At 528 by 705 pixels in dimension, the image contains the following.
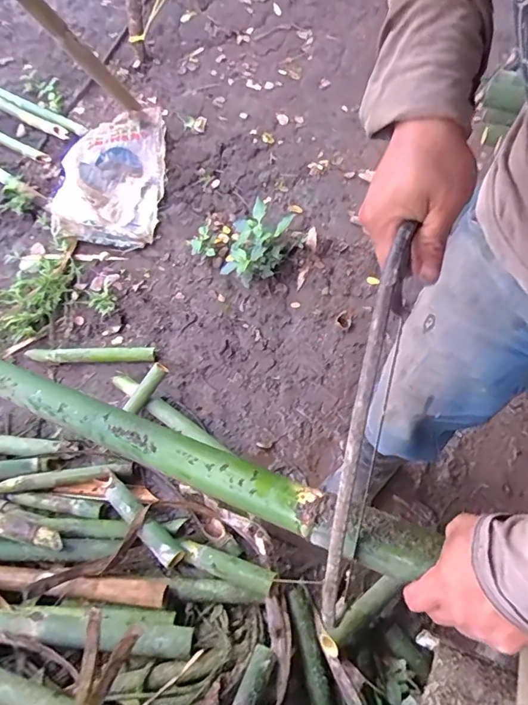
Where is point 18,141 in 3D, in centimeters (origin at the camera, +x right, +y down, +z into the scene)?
(-81.1, -69.7, 155.0)

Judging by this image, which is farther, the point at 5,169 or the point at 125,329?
the point at 5,169

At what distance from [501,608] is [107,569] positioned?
2.471ft

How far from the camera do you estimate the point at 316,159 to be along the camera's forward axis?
1.629 meters

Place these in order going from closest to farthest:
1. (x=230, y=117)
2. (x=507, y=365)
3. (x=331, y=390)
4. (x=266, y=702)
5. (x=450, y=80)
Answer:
(x=450, y=80) < (x=507, y=365) < (x=266, y=702) < (x=331, y=390) < (x=230, y=117)

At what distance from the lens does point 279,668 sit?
2.696 ft

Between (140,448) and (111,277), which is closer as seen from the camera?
(140,448)

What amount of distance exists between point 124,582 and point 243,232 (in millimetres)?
954

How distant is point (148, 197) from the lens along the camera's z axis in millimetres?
1496

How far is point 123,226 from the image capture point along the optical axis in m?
1.411

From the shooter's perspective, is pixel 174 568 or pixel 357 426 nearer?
pixel 357 426

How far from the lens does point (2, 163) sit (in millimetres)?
1499

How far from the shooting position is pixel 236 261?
134.6cm

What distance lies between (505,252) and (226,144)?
4.446 feet

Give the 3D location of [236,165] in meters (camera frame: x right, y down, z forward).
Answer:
(-0.091, -0.630, 1.585)

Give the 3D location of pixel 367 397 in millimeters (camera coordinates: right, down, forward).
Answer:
(74, 32, 335)

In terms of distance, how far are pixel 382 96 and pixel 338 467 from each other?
0.888 meters

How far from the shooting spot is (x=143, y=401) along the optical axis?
3.708ft

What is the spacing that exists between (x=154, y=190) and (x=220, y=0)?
1091 mm

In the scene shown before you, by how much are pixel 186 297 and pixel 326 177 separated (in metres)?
0.651

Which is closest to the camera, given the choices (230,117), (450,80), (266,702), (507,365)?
(450,80)

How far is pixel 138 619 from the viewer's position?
84.3 centimetres

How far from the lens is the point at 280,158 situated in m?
1.614
